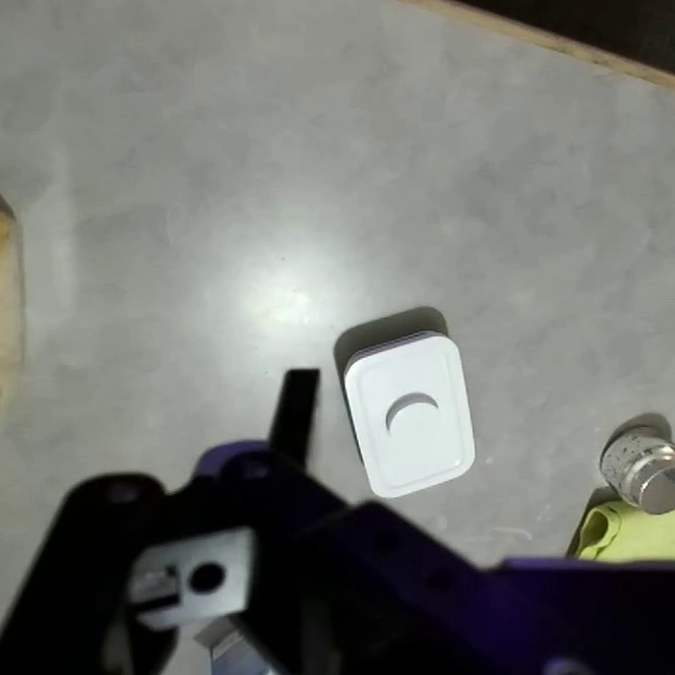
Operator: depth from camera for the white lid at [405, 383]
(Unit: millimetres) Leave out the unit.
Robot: 662
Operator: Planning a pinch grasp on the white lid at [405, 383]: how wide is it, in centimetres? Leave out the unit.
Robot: 10.6
